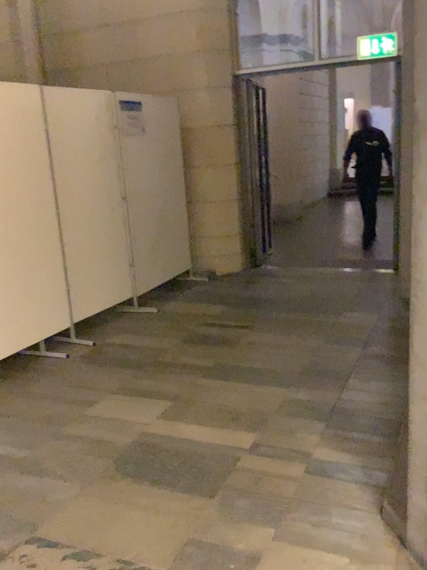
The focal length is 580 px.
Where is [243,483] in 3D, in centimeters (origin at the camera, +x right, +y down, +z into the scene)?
(13, 86, 252)

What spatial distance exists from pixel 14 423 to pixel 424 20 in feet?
9.09

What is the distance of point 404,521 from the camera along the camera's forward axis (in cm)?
202

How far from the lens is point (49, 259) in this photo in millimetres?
4325

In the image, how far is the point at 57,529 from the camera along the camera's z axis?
228 cm

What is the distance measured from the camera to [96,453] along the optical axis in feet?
9.29

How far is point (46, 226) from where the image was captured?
14.0 ft

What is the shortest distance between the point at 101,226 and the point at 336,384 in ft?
8.34

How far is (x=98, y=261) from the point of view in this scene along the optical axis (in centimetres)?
494

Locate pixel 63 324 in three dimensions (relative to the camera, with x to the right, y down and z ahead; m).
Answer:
(-1.18, 0.31, 4.50)

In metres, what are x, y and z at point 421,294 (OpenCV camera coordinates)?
(0.64, 0.03, 1.76)

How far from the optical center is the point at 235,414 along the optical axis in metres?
3.15

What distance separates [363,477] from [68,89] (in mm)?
3606

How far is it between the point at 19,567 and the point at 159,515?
0.55 m

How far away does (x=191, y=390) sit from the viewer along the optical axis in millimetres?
3496

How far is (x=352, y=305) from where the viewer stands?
16.1ft

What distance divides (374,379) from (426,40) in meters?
2.28

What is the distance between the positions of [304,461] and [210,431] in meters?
0.55
